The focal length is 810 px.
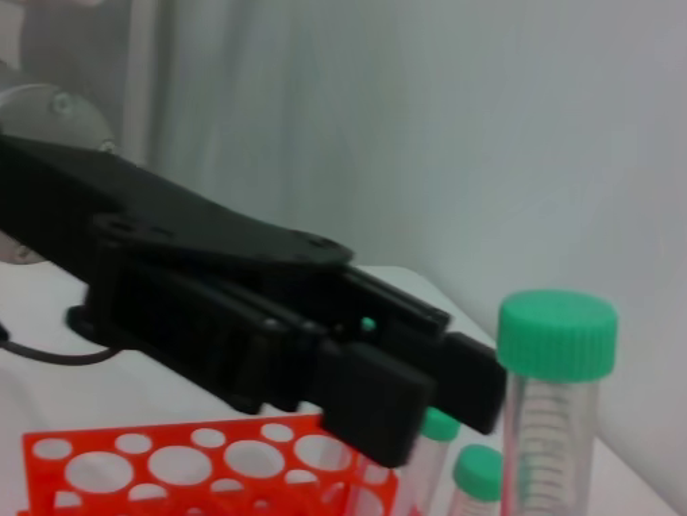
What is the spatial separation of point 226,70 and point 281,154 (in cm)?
23.2

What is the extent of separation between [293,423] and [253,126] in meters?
0.710

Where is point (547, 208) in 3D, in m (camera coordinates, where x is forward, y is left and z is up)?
(0.603, -0.149, 0.036)

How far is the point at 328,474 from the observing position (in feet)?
1.291

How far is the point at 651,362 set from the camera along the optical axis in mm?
526

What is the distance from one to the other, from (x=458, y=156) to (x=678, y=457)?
297mm

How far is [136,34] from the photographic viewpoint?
1.360m

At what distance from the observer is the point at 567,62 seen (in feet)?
1.915

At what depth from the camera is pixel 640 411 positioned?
53.4 centimetres

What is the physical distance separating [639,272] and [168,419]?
1.006 feet

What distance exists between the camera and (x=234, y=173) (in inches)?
44.94

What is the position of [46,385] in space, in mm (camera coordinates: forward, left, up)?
(473, 172, -74)

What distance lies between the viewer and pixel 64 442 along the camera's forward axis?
15.04 inches

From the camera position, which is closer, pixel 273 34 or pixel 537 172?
pixel 537 172

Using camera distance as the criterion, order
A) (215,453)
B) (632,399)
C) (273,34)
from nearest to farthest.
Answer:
1. (215,453)
2. (632,399)
3. (273,34)

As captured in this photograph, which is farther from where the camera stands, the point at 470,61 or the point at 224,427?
the point at 470,61

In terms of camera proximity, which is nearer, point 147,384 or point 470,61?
point 147,384

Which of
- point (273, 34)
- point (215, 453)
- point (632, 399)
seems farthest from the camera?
point (273, 34)

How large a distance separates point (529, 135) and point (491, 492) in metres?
0.363

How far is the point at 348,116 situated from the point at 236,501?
552 mm

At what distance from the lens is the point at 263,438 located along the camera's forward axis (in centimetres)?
40.5

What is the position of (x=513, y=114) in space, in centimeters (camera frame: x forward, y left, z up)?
(63.4, -13.1, 11.1)

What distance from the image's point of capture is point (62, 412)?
1.491ft
